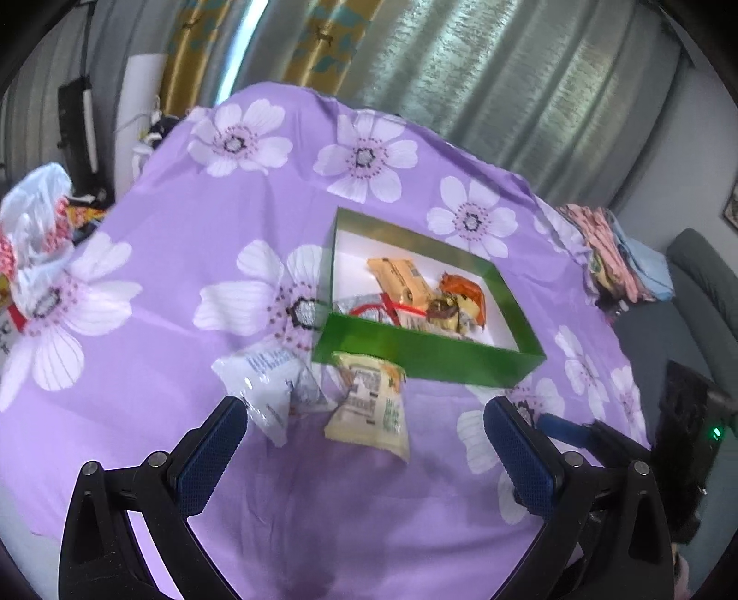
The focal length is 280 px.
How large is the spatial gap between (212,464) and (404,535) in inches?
6.83

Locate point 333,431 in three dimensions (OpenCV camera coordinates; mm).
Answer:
(-24, 86, 197)

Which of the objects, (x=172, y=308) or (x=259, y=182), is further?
(x=259, y=182)

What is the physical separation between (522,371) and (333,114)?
0.58m

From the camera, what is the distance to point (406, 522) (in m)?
0.18

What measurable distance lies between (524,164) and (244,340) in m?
1.26

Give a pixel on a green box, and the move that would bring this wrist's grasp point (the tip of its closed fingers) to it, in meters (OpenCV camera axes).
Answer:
(415, 353), offset (0.046, 0.001, 0.130)

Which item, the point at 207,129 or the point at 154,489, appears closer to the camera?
the point at 154,489

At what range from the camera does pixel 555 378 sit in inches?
15.80

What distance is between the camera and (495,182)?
22.94 inches

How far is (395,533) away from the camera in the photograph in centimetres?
16.9

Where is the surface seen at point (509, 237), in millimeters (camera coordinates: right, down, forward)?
(362, -198, 632)

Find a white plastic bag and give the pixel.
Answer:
(35,222)

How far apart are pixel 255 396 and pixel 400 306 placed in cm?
21.2

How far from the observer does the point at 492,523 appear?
0.19 m

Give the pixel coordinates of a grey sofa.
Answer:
(701, 277)

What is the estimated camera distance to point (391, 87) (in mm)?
755

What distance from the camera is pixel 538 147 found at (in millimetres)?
888

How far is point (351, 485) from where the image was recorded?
190 millimetres

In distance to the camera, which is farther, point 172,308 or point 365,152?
point 365,152
